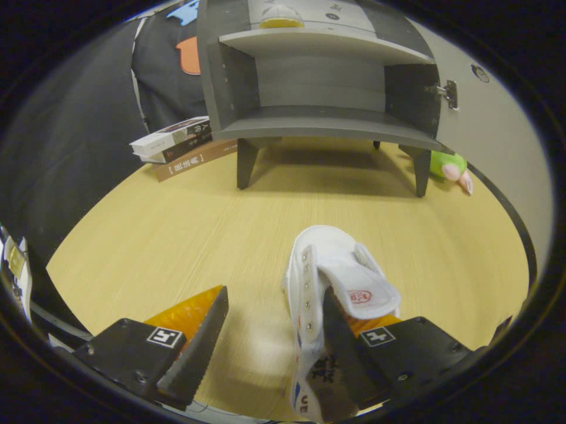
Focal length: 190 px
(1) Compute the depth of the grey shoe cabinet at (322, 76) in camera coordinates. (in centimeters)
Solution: 38.7 cm
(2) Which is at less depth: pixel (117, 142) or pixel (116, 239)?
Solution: pixel (116, 239)
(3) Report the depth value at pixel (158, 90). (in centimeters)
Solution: 53.2 cm
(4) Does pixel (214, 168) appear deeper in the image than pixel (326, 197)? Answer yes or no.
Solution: yes
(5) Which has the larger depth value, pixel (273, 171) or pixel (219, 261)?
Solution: pixel (273, 171)
